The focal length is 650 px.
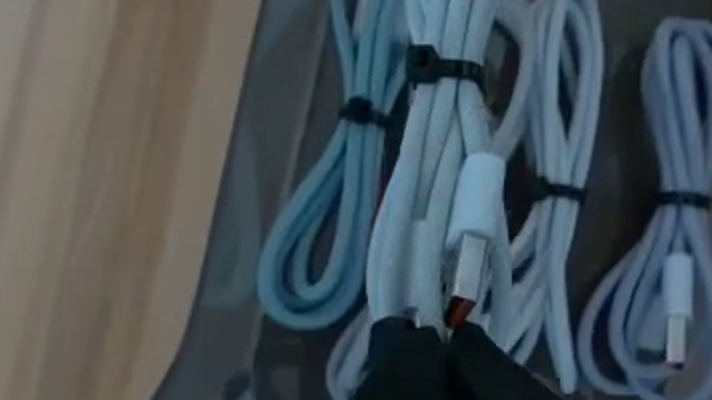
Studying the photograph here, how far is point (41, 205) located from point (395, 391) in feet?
0.523

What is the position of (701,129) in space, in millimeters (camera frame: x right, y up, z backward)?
(103, 21, -190)

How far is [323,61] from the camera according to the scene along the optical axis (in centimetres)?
20.4

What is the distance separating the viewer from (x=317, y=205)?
0.184 metres

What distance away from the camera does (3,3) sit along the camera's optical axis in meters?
0.208

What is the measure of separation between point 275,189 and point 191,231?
2.8 centimetres

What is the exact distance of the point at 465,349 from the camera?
0.091 meters

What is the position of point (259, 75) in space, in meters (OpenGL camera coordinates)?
(-0.029, 0.038, -0.204)

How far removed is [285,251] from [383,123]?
0.045m

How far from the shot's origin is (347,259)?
17.6 centimetres

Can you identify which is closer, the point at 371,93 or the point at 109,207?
the point at 371,93

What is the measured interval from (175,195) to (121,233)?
2.0cm

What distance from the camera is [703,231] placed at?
18.1 cm

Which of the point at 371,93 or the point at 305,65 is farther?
the point at 305,65

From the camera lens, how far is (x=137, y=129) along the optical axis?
202 mm

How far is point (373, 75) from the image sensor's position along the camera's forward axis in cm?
17.9

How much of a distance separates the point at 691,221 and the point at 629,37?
2.43 inches

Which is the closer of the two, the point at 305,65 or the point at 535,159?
the point at 535,159

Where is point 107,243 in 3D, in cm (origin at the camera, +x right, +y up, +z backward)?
(-7.5, -1.3, -19.8)

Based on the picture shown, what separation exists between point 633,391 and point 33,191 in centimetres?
18.9

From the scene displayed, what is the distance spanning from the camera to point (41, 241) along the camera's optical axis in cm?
19.8
